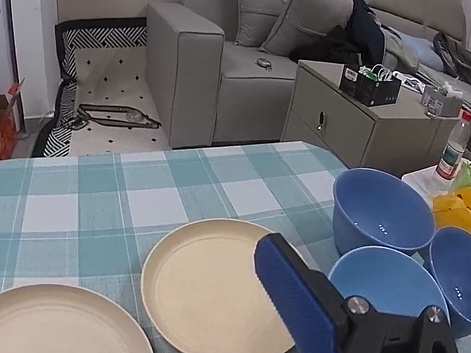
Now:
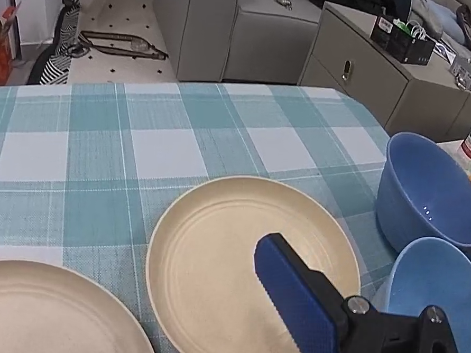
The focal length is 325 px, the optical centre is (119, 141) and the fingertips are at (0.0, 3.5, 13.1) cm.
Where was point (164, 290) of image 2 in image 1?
[156, 304]
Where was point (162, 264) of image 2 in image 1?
[153, 286]
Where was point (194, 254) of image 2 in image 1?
[179, 278]
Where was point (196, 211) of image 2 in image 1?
[179, 246]
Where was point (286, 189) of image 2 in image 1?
[254, 227]
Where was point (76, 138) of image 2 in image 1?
[84, 198]
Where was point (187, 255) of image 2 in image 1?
[174, 278]
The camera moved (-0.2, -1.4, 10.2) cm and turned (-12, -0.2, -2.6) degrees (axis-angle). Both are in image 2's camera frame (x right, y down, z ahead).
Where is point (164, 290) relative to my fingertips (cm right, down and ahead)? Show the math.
In image 1: (156, 304)
Lens distortion: too large to triangulate
Estimated depth ~ 23.8 cm
Right of the camera ~ 3.6 cm
Down from the camera ~ 11.9 cm
From the fingertips = (right, down, depth) - fingertips = (3.6, 11.9, 23.8) - (0.0, 3.5, 13.1) = (3.6, 8.4, 10.7) cm
Is that point where the fingertips would close? no
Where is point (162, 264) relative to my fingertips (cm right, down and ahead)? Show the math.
In image 1: (153, 286)
Lens distortion: too large to triangulate
Estimated depth ~ 25.1 cm
Right of the camera ~ 3.5 cm
Down from the camera ~ 10.1 cm
From the fingertips = (right, down, depth) - fingertips = (3.5, 10.1, 25.1) - (0.0, 3.5, 13.1) = (3.5, 6.6, 12.0) cm
Is that point where the fingertips would close? no
